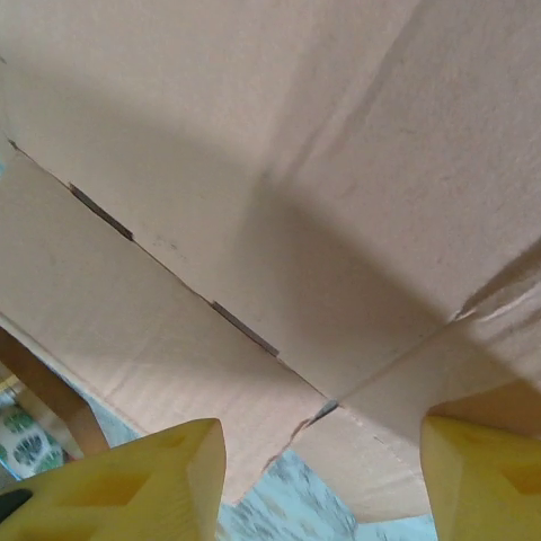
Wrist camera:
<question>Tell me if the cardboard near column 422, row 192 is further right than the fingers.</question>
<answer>yes</answer>
